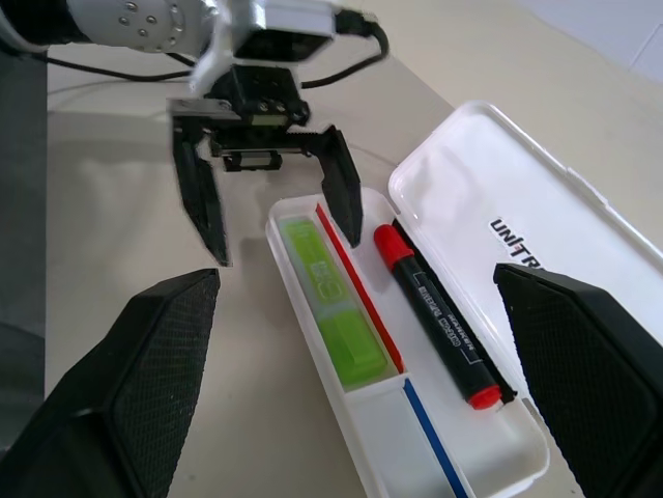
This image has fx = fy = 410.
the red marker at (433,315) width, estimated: 2 centimeters
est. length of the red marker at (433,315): 13 centimeters
